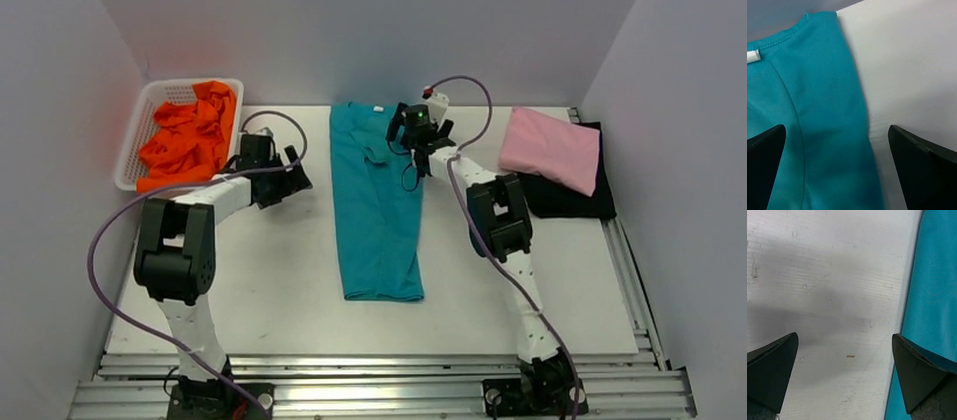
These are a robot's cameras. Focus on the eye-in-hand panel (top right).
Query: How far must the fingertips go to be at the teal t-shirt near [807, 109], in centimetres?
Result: Around 3.2 cm
